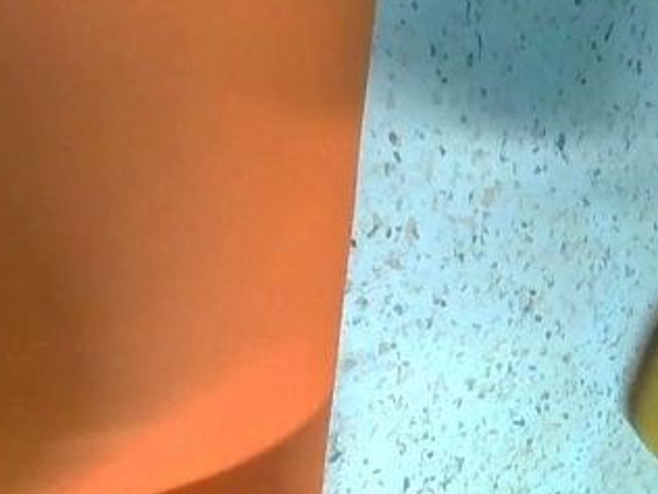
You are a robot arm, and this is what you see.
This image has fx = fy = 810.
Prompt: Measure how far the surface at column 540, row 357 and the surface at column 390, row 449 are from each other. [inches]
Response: 2.1 inches

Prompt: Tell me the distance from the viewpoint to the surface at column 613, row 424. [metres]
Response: 0.244 metres

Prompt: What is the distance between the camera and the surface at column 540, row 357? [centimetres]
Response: 20.5 centimetres

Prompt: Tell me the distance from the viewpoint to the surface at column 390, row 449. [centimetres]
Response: 17.0 centimetres

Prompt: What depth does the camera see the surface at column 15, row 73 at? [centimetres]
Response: 9.6 centimetres

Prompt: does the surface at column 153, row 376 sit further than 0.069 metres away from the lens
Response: yes

